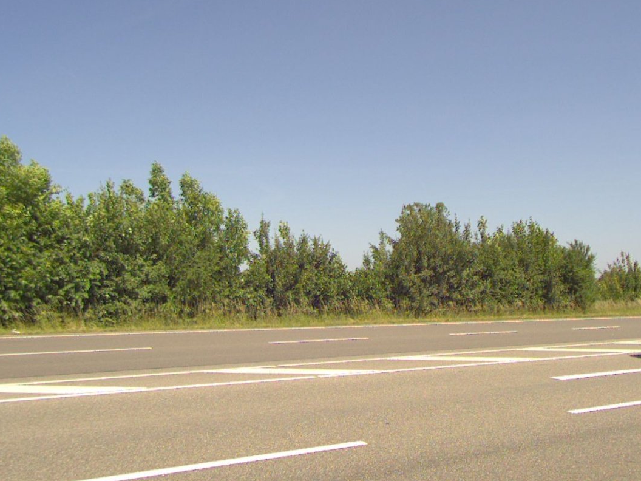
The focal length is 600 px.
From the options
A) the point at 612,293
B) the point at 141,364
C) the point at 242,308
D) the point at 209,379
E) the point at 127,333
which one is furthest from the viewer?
the point at 612,293

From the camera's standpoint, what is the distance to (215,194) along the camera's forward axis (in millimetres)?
25278

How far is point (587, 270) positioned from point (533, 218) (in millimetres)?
4212

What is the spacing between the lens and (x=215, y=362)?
10.3 meters

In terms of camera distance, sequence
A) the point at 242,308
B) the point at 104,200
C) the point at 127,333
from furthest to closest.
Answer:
the point at 242,308 > the point at 104,200 > the point at 127,333

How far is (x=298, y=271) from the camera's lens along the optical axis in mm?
24821

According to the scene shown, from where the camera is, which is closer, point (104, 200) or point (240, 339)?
point (240, 339)

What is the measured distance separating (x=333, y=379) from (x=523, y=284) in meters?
24.1

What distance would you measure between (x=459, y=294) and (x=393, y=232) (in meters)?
4.30

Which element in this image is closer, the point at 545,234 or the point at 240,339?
the point at 240,339

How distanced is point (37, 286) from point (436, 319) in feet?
44.5

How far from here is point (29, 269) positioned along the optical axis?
18.0m

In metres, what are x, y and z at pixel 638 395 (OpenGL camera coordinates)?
(4.22, -1.97, -7.87)

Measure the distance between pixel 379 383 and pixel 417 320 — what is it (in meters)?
12.9

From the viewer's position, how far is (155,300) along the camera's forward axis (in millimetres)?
21953

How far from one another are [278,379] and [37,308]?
12639 mm

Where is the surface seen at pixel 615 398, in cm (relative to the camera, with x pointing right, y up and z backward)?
(382, -197, -768)

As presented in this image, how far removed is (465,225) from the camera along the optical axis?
29405 mm

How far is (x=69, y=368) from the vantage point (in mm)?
9302

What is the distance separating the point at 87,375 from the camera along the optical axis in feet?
29.0

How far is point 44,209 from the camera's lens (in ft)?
64.2

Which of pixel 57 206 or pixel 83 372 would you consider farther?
pixel 57 206

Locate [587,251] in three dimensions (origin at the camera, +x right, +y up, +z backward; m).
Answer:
(14.94, -0.63, -33.60)
